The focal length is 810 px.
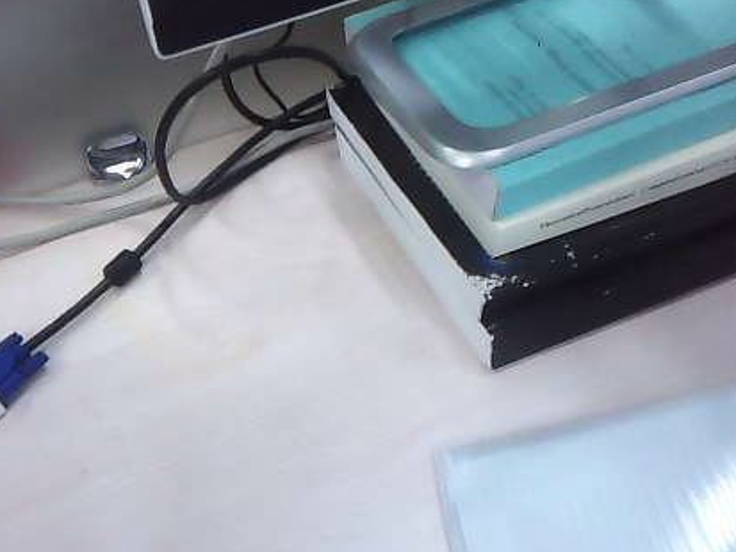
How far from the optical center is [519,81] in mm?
457

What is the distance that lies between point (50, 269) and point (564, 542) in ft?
1.131

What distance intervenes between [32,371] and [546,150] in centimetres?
30.0

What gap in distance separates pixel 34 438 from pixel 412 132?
258 mm

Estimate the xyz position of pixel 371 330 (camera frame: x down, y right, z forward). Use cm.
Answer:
(3.1, 0.2, 46.5)

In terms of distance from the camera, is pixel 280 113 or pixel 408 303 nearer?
pixel 408 303

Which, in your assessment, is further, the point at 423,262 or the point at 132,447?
the point at 423,262

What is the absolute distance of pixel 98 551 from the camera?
376mm

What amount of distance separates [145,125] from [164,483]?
10.41 inches

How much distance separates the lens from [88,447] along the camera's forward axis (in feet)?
1.364

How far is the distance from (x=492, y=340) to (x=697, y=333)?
0.119 metres

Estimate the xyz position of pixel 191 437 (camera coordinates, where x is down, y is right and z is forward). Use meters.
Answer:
(0.085, -0.093, 0.419)

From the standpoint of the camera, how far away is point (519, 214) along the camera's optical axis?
42.6 centimetres

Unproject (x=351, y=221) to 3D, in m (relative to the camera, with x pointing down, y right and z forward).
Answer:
(-0.035, -0.010, 0.527)

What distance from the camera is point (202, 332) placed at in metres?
0.468

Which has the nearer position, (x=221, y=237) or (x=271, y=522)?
(x=271, y=522)

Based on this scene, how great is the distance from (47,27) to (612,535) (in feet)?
1.369

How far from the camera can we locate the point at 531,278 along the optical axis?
0.427 meters

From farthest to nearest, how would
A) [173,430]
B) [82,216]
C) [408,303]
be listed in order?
[82,216] → [408,303] → [173,430]

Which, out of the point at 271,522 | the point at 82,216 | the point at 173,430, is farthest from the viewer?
the point at 82,216

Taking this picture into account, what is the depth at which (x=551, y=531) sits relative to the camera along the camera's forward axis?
377mm

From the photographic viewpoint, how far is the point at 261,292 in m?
0.488

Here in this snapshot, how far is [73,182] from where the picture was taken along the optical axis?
0.560m
